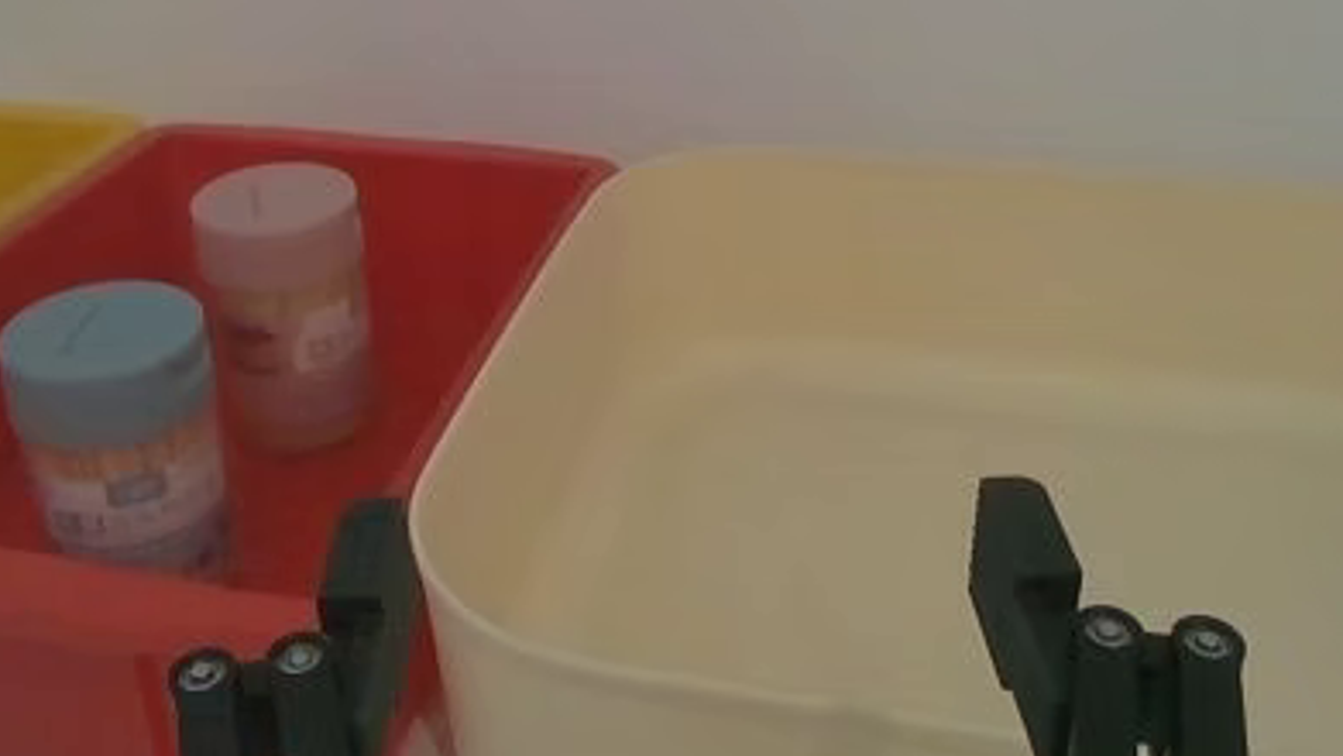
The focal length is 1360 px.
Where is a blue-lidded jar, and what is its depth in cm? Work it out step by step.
Pixel: (104, 362)
Endpoints: (25, 445), (216, 422)
Span in the image = sqrt((216 - 25)^2 + (445 - 422)^2) = 192 px
Actual span: about 4.4 cm
Depth = focal length * actual span / span in the image = 1360 * 4.4 / 192 = 31.2 cm
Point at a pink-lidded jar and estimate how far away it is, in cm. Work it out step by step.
Pixel: (273, 225)
Endpoints: (270, 168), (305, 447)
Span in the image = sqrt((305 - 270)^2 + (447 - 168)^2) = 281 px
Actual span: about 8.6 cm
Depth = focal length * actual span / span in the image = 1360 * 8.6 / 281 = 41.6 cm
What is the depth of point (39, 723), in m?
0.291
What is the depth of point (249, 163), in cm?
48.4
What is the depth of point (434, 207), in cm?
47.3
